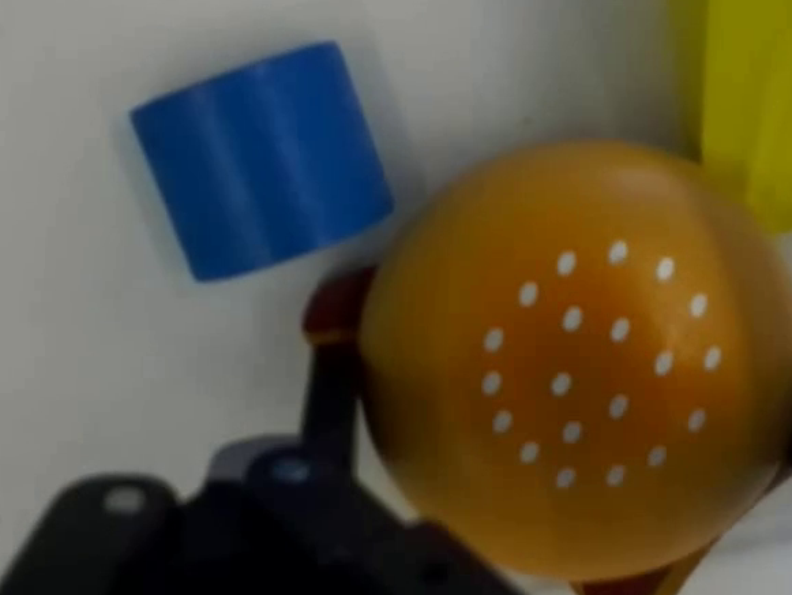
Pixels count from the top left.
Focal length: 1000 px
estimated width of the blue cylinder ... 3.3 cm
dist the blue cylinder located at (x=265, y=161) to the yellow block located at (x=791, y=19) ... 7.8 cm
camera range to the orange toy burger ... 14.2 cm
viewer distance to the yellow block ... 14.4 cm
